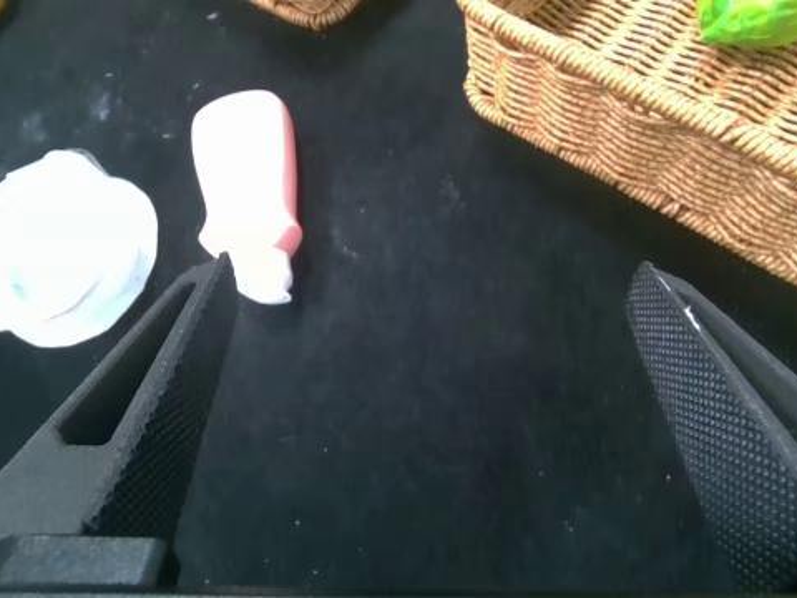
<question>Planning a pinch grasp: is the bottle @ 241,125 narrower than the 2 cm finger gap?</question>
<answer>No</answer>
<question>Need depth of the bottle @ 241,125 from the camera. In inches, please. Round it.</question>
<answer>About 11 in from the camera.</answer>
